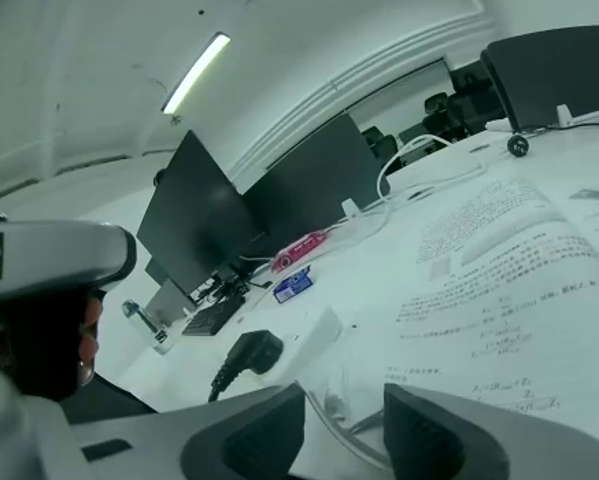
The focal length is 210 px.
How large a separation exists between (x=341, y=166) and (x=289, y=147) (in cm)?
345.6

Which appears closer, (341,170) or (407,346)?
(407,346)

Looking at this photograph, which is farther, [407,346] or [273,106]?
[273,106]

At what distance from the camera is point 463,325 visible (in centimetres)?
10.0

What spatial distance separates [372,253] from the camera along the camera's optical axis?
29.9 centimetres

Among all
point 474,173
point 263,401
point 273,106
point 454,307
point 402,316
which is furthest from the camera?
point 273,106

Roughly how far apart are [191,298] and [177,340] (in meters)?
0.42

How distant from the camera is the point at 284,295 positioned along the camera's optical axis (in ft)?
1.13

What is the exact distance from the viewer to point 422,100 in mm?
2712

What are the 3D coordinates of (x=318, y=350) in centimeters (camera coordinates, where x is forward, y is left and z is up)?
(16.2, -1.4, -9.5)

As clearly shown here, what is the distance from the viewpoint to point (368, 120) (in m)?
3.19

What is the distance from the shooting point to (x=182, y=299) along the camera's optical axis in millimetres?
1147

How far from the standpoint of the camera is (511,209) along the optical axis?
0.16 metres

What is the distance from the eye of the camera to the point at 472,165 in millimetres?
388

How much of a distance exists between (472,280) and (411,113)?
3788 millimetres

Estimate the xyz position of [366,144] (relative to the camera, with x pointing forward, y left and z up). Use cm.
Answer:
(50.7, -16.2, 25.0)

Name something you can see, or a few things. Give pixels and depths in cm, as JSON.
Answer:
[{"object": "black plug", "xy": [247, 353], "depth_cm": 14.5}]

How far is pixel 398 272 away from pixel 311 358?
0.13 metres
